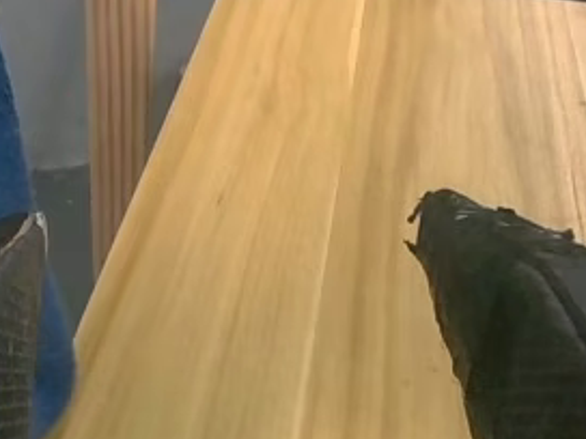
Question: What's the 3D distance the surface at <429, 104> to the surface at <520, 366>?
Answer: Approximately 16.4 inches.

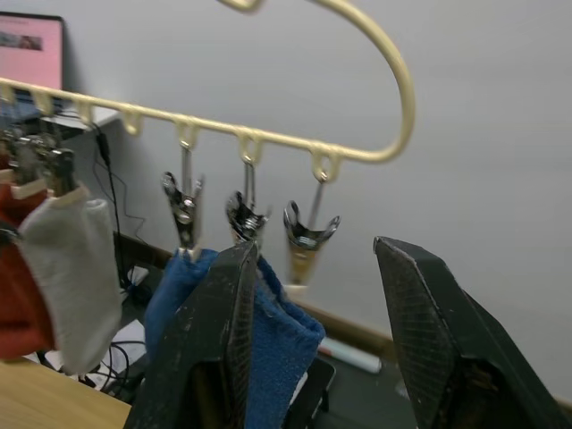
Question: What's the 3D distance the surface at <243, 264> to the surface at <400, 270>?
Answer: Approximately 1.5 inches.

